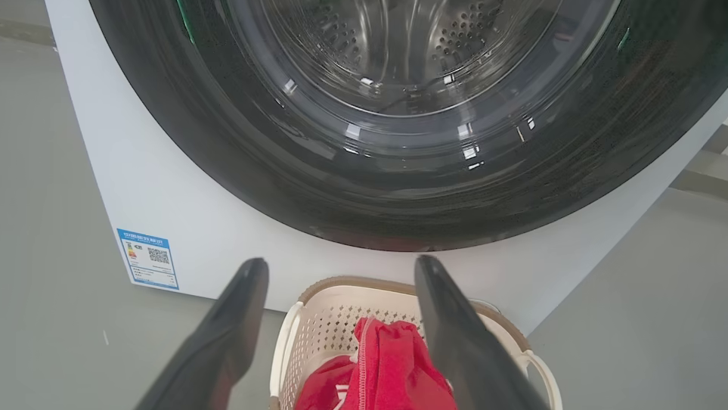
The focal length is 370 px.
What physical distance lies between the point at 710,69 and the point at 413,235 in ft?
0.89

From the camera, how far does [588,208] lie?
0.38 metres

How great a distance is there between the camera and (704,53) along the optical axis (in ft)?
0.92

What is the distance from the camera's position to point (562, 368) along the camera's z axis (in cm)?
63.5

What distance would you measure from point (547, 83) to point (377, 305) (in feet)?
1.01

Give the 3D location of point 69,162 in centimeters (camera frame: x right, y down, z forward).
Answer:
(-54.0, -8.0, 63.2)

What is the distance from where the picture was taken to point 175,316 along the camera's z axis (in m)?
0.49

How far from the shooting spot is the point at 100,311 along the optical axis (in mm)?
457

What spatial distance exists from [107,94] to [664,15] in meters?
0.47

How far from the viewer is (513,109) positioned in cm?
35.4

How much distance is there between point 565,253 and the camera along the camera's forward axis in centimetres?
40.2

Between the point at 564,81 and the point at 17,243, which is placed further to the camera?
the point at 17,243

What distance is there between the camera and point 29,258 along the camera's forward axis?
18.73 inches

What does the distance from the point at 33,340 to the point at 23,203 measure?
25.7 cm

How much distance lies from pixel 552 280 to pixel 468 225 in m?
0.13

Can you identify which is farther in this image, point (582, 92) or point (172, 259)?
point (172, 259)

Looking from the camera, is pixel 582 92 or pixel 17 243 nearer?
pixel 582 92

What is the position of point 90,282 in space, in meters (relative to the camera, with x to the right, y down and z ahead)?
(-0.389, 0.109, 0.481)

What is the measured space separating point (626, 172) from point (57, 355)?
644 millimetres

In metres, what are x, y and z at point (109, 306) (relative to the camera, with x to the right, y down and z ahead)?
(-0.349, 0.139, 0.466)

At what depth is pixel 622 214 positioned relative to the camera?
0.37m
